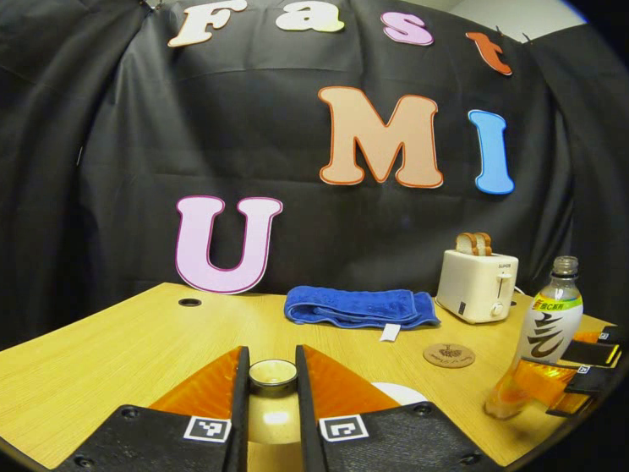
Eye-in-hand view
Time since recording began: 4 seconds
Q1. Give me the range from the camera to the folded blue towel @ (362, 307).
A1. 21.3 inches

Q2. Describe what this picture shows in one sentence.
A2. A gripper with orange and black jaws reaches over a light table holding a blue towel, a white toaster, a round brown coaster and a bottle, with colourful letters on a black curtain behind.

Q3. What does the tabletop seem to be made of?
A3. It seems to be made of wood.

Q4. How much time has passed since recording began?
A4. 4 seconds

Q5. Checking: how far is the white toaster @ (478, 285) from my camera right now?
A5. 18.1 inches

